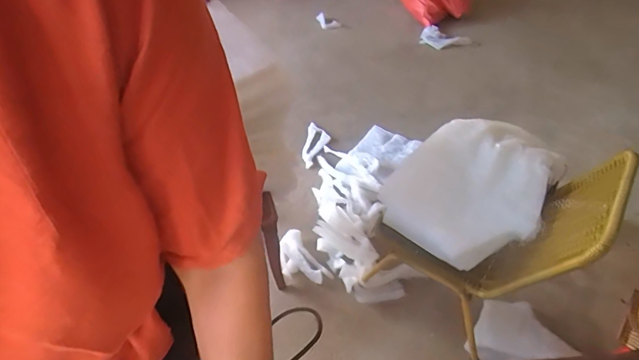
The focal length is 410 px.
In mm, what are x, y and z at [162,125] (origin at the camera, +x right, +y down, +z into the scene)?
(-85, -29, 223)

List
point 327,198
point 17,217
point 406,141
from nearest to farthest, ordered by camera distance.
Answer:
1. point 17,217
2. point 327,198
3. point 406,141

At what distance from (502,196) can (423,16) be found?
5.133 ft

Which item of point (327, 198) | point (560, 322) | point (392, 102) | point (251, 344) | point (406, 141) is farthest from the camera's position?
point (392, 102)

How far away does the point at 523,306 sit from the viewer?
1.217 metres

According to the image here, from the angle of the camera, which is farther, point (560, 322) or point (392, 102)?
point (392, 102)

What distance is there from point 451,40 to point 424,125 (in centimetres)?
66.7

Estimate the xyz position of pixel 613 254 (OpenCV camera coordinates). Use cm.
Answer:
(104.3, 26.5, 145.1)

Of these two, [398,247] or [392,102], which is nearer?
[398,247]

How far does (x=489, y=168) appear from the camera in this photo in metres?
1.026

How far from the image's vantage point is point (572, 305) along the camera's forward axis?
1236 mm

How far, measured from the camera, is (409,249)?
1085 millimetres

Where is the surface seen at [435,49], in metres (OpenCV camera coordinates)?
(0.631, -0.706, 2.220)

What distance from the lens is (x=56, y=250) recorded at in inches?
7.78

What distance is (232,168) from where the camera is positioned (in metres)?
0.275

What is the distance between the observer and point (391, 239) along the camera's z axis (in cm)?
109.1

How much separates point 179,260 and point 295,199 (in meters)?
1.295

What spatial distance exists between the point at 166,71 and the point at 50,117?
5.7cm

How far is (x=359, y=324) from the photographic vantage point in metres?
1.253

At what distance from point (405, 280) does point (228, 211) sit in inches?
45.00

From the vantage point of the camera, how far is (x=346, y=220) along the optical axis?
1455mm

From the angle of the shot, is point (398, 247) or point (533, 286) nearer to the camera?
point (398, 247)

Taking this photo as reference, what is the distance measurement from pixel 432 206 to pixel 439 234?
0.086m
